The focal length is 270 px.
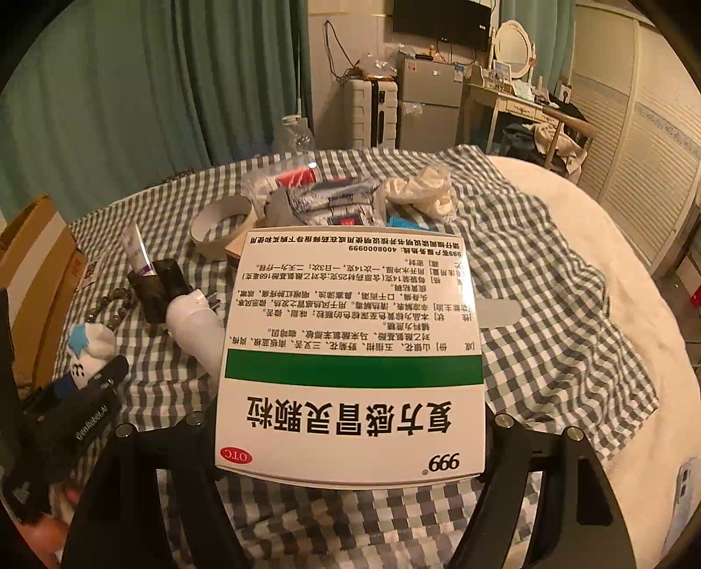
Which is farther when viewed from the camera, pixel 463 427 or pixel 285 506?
pixel 285 506

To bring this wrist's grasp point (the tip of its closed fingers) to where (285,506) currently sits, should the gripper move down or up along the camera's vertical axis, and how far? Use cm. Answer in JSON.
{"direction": "down", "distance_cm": 10.0}

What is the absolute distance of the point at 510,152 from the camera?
1.302 meters

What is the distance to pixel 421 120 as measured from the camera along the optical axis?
4.378ft

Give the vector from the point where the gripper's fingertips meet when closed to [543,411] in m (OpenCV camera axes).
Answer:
(0.136, 0.048, 0.012)

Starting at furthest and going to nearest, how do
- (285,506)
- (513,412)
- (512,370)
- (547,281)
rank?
(547,281)
(512,370)
(513,412)
(285,506)

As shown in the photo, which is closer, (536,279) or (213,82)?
(536,279)

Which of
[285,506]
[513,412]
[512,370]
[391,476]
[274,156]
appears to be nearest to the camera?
[391,476]

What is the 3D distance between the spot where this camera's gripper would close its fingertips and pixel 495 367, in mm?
134

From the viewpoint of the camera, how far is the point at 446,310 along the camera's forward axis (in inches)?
2.90

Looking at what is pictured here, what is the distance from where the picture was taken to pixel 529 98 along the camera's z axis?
1.169 m

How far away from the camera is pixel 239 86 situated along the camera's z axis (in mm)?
1335

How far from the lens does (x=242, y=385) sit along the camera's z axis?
66 millimetres

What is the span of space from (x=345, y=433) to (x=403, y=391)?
1.8cm

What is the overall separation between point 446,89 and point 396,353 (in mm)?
1753

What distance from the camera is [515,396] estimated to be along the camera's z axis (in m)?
0.173

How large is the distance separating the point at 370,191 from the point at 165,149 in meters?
1.732

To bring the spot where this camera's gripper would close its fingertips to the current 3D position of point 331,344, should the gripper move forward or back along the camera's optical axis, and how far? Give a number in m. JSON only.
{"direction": "back", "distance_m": 0.059}

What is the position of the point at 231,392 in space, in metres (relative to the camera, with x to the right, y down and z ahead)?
(-0.033, 0.027, 0.066)

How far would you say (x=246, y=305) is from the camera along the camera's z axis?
0.074 m

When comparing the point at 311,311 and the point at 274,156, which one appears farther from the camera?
the point at 274,156

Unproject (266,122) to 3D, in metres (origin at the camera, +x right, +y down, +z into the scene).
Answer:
(-0.611, -1.228, 1.598)

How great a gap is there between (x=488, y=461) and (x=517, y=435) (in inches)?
0.52

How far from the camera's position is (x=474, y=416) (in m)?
0.063

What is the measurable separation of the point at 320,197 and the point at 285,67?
1.858 metres

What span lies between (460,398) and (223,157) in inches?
87.13

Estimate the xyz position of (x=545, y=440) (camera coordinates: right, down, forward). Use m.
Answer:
(0.062, 0.047, 0.060)
